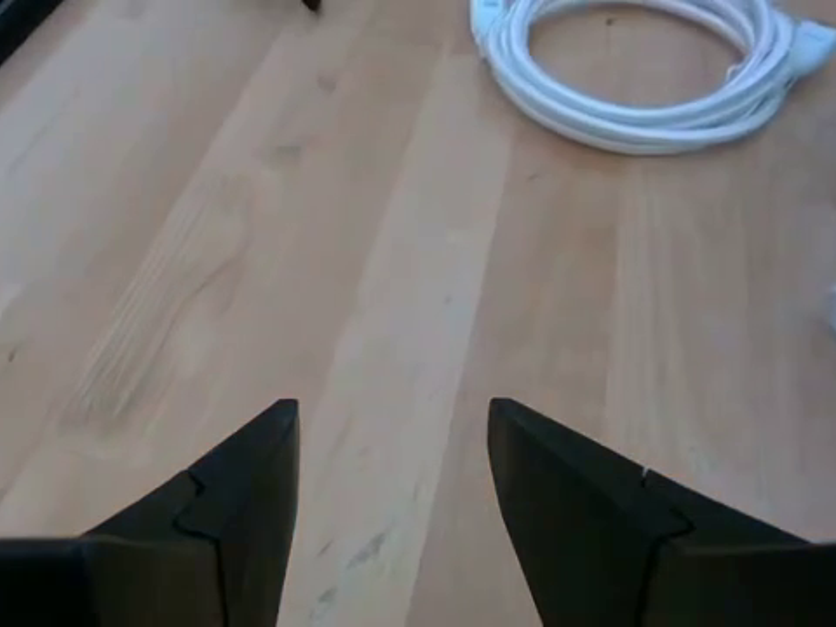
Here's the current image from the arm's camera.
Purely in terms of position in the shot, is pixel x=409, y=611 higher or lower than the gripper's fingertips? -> Lower
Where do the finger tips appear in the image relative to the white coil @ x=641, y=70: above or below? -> Below
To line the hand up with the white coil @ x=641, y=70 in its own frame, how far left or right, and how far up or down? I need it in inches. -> right: 5 and up: 3
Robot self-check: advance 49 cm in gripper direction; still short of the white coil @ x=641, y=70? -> Nope
